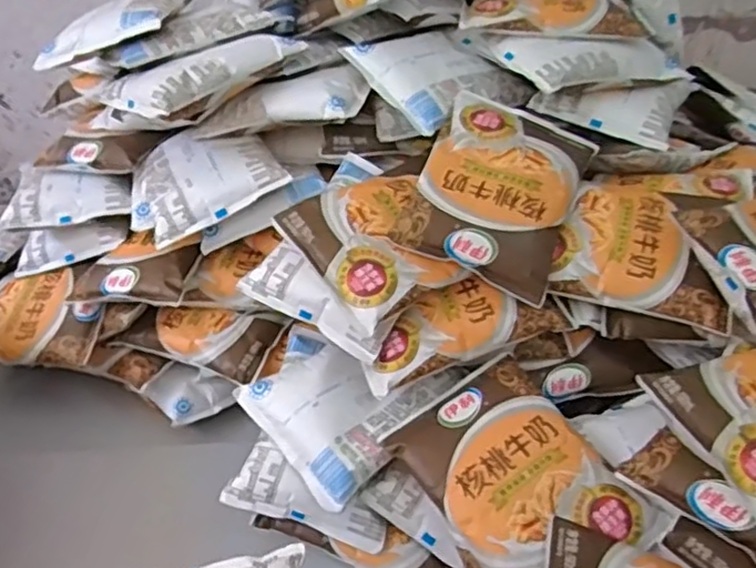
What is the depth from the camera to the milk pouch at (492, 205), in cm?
43.5
